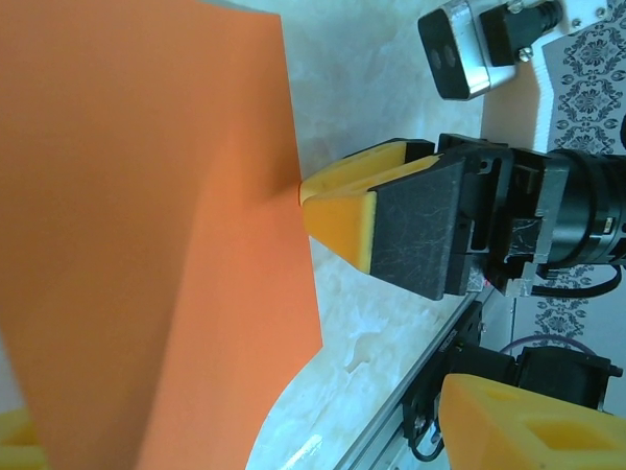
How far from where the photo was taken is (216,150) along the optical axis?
176mm

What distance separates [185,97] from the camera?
160mm

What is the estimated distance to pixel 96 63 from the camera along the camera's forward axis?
133 mm

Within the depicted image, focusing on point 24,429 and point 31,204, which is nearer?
point 24,429

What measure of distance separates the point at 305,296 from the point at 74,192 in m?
0.140

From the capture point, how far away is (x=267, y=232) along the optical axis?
20.9 cm

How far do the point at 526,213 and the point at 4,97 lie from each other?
0.578 ft

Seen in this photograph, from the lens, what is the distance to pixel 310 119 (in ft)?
0.729

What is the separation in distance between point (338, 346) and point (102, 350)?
0.166m

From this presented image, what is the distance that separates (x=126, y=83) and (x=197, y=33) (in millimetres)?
38

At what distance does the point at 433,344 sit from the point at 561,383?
11.6 centimetres

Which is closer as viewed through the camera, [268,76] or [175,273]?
[175,273]

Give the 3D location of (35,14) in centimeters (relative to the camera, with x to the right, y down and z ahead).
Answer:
(-8.1, -6.5, 11.9)

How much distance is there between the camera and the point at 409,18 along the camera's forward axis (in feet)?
0.947

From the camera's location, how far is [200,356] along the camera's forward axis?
0.186m

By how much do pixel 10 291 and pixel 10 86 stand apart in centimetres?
6.1

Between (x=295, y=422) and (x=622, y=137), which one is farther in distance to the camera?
(x=295, y=422)

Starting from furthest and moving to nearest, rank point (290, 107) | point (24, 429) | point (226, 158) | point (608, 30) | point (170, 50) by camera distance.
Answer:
point (608, 30) > point (290, 107) > point (226, 158) > point (170, 50) > point (24, 429)

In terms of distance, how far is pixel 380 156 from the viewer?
7.91 inches

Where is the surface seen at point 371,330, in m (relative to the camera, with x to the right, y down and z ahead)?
(0.045, 0.073, 0.316)

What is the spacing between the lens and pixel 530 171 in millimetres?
153

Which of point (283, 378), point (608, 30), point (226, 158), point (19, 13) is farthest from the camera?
point (608, 30)

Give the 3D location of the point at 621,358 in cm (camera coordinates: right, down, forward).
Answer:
(47.9, 19.2, 63.7)
